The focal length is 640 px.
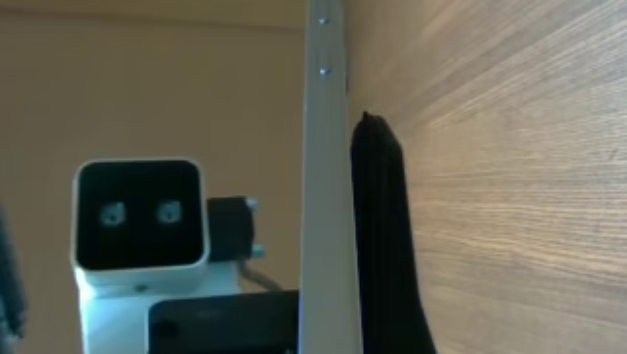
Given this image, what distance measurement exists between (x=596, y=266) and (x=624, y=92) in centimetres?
9.0

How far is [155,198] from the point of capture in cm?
21.7

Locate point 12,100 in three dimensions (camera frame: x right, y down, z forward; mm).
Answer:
(-378, -96, 804)

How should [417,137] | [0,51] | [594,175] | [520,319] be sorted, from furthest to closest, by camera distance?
[0,51] → [417,137] → [520,319] → [594,175]

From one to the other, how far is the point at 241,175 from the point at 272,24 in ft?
0.679

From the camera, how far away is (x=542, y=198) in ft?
1.225

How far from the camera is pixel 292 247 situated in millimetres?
847

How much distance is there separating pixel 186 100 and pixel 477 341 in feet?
1.708

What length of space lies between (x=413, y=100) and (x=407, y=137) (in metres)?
0.036

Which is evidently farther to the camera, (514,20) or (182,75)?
(182,75)

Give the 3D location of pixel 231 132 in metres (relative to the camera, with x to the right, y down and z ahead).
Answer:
(-0.107, -0.060, 0.841)

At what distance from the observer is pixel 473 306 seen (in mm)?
461

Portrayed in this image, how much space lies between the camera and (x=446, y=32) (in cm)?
50.9

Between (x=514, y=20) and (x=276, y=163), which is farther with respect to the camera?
(x=276, y=163)

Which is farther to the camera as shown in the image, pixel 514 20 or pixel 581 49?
pixel 514 20

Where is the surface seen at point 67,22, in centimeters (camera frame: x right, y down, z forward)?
(-31.3, -19.7, 80.9)

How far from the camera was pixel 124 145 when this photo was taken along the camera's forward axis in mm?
822

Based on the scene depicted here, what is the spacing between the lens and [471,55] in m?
0.465

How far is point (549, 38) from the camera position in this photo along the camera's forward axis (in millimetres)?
363

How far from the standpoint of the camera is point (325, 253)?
88mm

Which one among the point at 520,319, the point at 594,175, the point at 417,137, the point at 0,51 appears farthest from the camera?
the point at 0,51

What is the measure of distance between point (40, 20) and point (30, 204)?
23.3 centimetres

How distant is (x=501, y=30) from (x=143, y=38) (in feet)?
1.766
